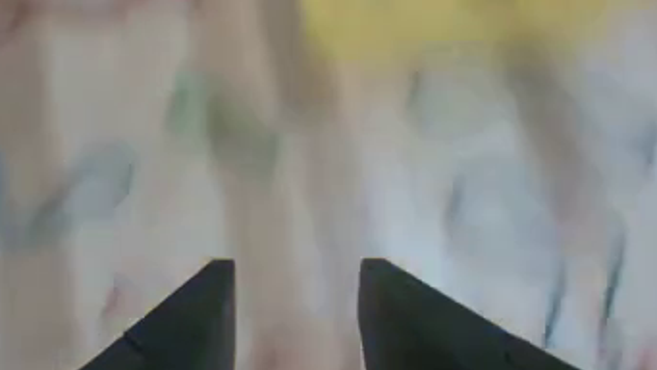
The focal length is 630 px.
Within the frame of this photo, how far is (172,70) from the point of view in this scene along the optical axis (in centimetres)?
35.9

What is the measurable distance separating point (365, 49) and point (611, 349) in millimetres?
208

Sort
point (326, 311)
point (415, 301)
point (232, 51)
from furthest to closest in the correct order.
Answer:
point (232, 51) → point (326, 311) → point (415, 301)

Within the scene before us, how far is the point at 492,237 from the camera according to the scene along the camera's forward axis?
356 millimetres

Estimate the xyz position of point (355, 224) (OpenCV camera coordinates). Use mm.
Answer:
(13, 21, 349)

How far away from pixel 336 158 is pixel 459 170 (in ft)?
0.225

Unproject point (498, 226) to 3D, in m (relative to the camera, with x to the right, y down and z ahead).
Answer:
(0.090, 0.022, 0.357)

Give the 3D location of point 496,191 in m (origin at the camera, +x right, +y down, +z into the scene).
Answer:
(0.091, 0.004, 0.362)

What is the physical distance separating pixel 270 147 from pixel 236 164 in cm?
2.2

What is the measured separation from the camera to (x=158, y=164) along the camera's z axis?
13.56 inches

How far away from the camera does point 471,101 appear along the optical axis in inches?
14.70

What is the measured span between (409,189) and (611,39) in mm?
153

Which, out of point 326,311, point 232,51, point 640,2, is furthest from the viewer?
point 640,2

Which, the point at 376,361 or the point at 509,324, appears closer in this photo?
the point at 376,361

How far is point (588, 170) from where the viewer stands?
1.217 feet

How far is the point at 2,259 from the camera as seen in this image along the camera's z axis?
1.057 feet

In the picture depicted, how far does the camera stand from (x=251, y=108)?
0.358m

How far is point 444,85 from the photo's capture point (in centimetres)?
37.4

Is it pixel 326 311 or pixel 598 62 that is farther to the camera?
pixel 598 62

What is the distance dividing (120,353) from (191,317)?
0.042 feet

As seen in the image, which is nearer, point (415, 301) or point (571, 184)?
point (415, 301)

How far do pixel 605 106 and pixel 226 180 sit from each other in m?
0.220

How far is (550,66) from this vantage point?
38.4 centimetres
